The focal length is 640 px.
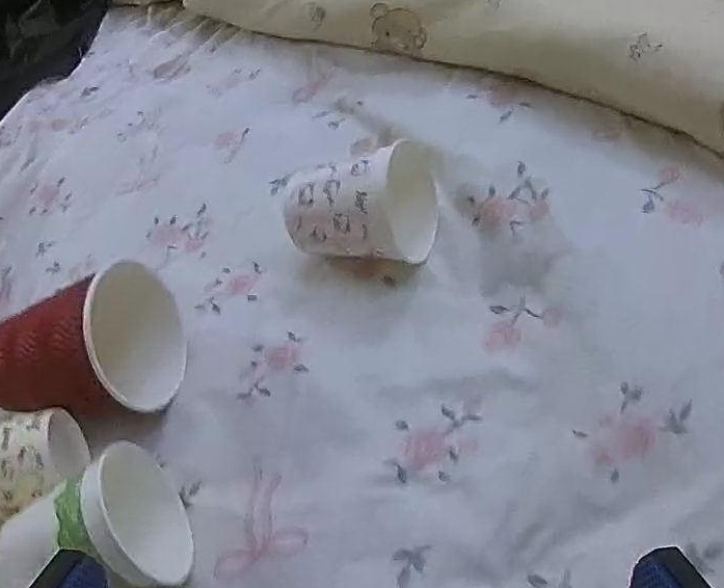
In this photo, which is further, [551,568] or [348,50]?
[348,50]

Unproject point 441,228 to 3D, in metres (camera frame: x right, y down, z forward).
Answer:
(0.048, -0.040, 0.385)

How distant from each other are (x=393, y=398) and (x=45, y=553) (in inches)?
7.40

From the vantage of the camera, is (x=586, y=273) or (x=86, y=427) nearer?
(x=586, y=273)

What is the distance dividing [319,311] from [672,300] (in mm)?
197

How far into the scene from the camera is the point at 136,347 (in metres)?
0.35

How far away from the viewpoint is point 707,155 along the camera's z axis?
0.34 m

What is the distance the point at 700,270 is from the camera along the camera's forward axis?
0.960 ft

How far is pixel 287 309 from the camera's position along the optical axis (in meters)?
0.38

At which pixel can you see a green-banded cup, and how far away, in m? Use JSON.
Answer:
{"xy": [119, 519], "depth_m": 0.254}

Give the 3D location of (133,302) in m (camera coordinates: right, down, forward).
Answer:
(-0.132, 0.003, 0.355)

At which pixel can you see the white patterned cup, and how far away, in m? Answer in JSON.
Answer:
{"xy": [364, 203], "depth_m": 0.342}

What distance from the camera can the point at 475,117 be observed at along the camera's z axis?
16.41 inches

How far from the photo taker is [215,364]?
1.215ft

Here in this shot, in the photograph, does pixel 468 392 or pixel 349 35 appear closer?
pixel 468 392

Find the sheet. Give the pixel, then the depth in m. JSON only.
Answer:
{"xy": [602, 410], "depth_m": 0.273}

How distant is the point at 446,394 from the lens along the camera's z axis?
0.31 m

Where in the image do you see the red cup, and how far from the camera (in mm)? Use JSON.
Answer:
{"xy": [78, 353], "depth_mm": 308}

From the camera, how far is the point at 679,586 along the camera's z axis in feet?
0.29

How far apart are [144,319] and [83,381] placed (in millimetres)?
62

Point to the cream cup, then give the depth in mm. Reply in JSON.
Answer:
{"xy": [16, 468], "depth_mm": 296}

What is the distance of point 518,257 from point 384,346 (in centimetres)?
8.8
